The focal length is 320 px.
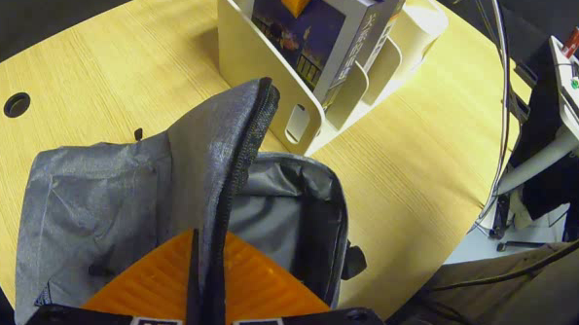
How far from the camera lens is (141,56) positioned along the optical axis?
459mm

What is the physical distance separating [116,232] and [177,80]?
0.29 m

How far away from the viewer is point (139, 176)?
1.133 ft

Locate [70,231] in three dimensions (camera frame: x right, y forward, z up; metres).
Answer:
(-0.243, 0.290, -0.104)

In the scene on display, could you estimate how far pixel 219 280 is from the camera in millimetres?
104

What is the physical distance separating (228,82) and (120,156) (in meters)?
0.22

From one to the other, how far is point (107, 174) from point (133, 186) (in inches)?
1.53

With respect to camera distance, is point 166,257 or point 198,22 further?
point 198,22

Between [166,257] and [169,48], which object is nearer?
[166,257]

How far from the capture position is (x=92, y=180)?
0.33 m

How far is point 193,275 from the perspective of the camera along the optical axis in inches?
4.10

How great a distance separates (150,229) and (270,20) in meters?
0.31

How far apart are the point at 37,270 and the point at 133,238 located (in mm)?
132

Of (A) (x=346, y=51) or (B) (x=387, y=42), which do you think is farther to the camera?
(B) (x=387, y=42)

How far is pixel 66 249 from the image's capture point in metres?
0.28

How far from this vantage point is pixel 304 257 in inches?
12.76

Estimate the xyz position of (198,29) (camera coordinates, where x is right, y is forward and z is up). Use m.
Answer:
(-0.161, 0.506, 0.278)

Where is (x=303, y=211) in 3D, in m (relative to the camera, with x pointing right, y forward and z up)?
(0.017, 0.350, -0.063)

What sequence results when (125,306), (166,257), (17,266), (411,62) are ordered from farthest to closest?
(411,62) > (17,266) > (166,257) > (125,306)

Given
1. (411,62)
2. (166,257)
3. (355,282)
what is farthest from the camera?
(411,62)

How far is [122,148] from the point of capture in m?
0.36

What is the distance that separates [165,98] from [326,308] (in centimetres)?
43.1

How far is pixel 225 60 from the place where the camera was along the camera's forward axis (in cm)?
43.8
